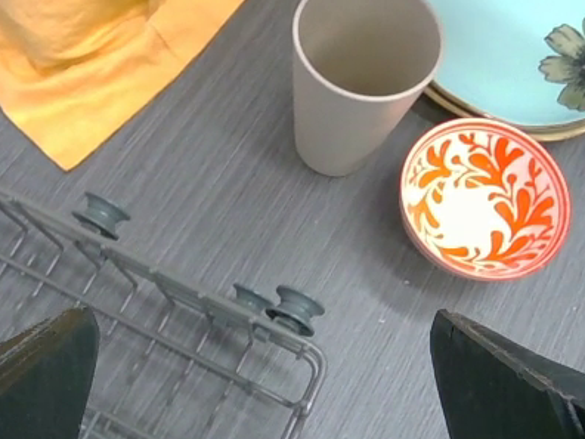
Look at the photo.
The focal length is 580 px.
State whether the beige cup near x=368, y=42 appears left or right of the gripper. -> right
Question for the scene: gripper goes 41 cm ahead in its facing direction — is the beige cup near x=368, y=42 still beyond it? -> No
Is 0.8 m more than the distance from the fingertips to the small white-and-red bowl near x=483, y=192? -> Yes
